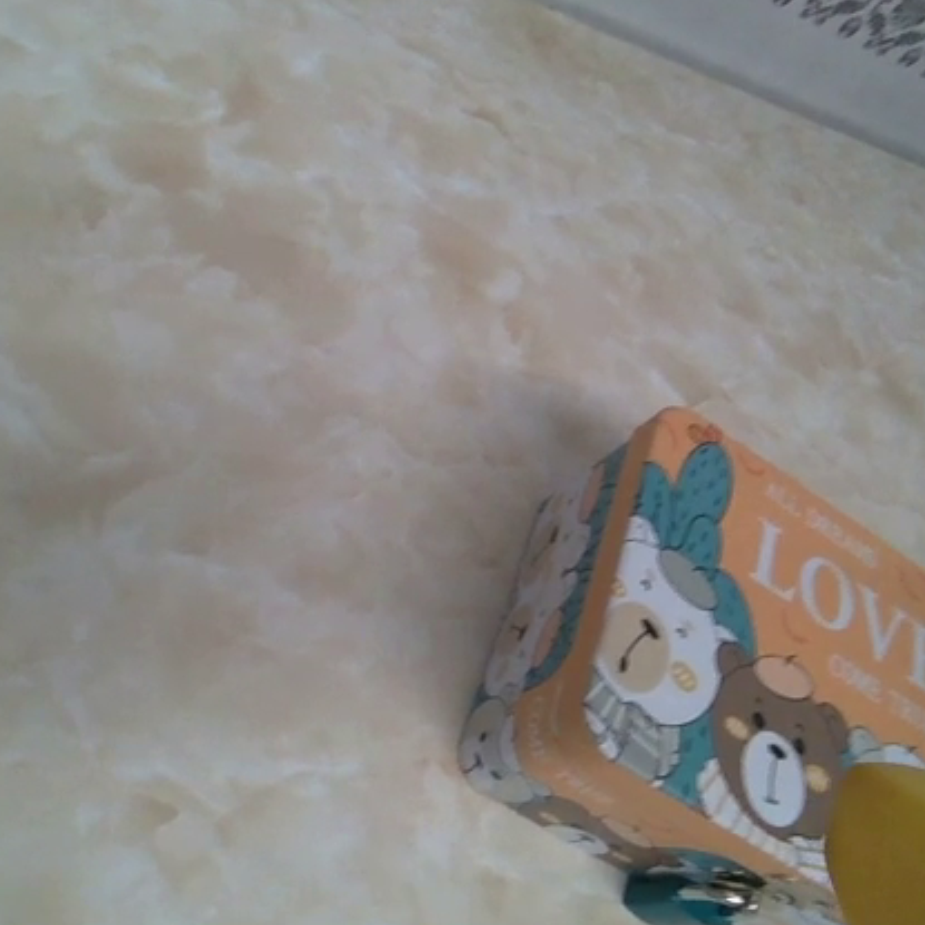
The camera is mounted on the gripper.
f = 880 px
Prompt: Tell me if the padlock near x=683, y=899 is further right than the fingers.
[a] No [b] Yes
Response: b

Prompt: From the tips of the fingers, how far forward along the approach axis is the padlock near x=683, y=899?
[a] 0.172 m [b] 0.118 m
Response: b

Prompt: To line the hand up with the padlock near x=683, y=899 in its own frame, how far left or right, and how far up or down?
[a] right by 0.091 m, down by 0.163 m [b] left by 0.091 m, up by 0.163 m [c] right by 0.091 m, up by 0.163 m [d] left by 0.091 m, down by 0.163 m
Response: a

